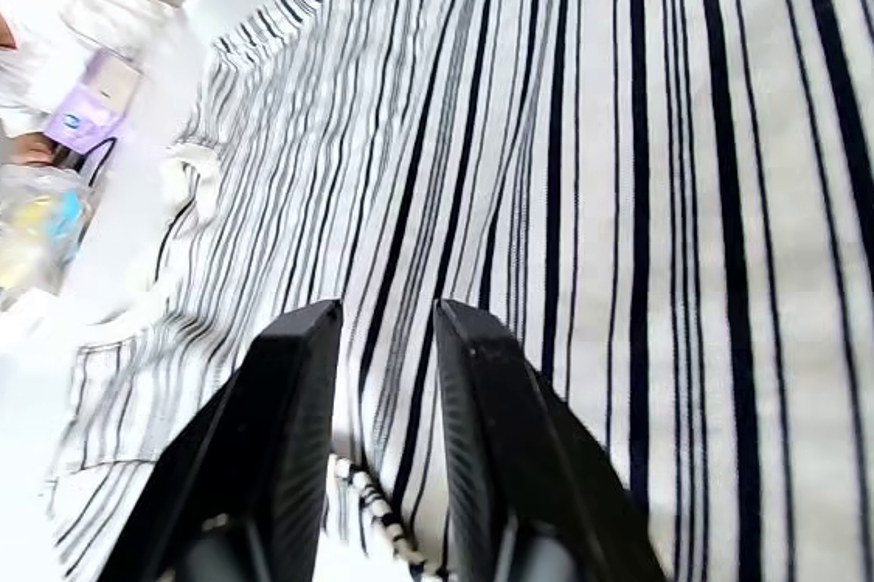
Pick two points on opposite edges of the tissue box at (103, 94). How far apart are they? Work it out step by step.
True span ≈ 15.6 cm
Endpoints: (66, 146), (126, 63)
Span in the image = √((126 − 66)² + (146 − 63)²) = 102 px
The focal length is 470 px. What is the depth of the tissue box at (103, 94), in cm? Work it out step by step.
Distance from the camera = focal length × true span / span in the image = 470 × 15.6 / 102 = 71.9 cm
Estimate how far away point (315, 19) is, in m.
0.339
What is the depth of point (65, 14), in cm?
84.9
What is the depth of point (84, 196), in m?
0.534
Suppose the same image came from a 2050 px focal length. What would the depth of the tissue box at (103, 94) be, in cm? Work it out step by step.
Distance from the camera = focal length × true span / span in the image = 2050 × 15.6 / 102 = 313.5 cm
